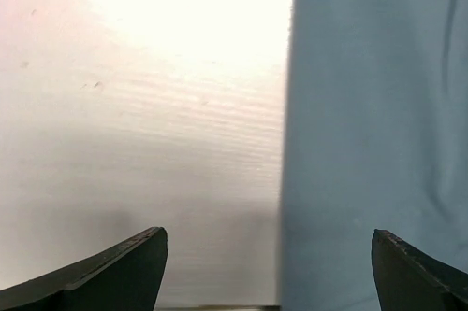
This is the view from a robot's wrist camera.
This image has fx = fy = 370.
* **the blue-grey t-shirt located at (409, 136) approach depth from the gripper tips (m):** 0.100
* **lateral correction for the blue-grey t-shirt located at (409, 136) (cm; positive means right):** 8.9
